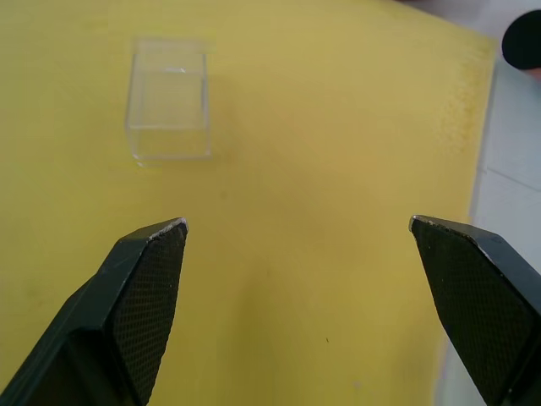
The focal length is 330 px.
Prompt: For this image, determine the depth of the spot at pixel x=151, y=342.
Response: Estimated at 0.070 m.

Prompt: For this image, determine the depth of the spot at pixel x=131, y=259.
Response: Estimated at 0.067 m.

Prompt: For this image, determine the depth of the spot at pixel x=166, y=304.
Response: Estimated at 0.081 m.

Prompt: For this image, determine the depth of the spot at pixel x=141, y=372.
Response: Estimated at 0.065 m.

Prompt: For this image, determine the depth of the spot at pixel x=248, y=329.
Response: Estimated at 0.116 m.

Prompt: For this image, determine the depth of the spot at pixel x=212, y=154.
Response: Estimated at 0.163 m.

